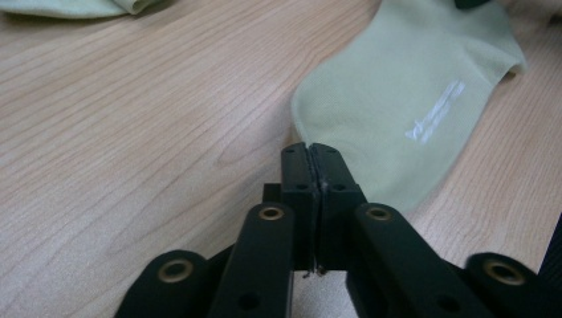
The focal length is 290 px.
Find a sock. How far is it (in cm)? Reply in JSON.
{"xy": [399, 93], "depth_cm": 15.1}
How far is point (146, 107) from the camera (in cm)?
12.6
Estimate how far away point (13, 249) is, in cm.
9.4
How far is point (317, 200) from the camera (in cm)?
7.6
